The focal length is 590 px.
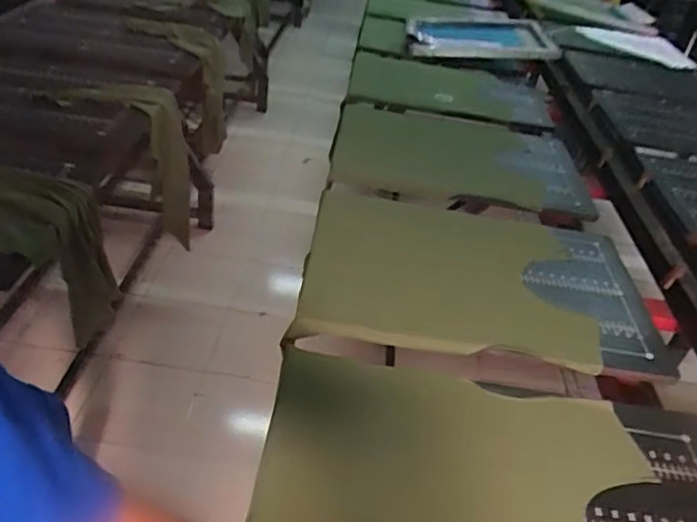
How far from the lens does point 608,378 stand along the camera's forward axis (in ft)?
2.907

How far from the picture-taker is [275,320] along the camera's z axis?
6.308 ft

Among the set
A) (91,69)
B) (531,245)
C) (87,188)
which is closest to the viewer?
(87,188)

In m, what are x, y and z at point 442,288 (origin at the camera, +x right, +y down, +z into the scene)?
(0.176, 0.052, 1.105)

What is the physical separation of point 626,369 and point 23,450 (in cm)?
84.5

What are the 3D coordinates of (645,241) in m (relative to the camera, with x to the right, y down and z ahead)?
(0.708, -0.047, 1.403)

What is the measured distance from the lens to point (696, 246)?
50.01 inches

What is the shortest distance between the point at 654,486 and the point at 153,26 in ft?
5.377

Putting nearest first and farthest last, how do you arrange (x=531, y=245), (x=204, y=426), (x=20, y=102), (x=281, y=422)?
(x=281, y=422), (x=531, y=245), (x=20, y=102), (x=204, y=426)

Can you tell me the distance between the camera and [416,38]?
183.1 cm

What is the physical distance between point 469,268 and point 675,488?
515mm

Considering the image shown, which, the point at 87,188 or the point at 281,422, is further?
the point at 87,188

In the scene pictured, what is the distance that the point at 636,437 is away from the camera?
78.9 centimetres

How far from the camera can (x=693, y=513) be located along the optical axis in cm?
69.8

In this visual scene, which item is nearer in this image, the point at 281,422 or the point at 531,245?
the point at 281,422

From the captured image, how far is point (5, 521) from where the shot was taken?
0.926 feet

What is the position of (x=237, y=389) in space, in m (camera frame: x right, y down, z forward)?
(-0.330, 0.382, 1.751)

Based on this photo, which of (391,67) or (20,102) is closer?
(20,102)

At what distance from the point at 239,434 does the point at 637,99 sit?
1728mm

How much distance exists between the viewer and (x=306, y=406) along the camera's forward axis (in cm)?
73.3

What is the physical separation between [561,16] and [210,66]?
4.608 feet

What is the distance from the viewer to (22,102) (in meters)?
1.289

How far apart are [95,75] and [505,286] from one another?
42.35 inches
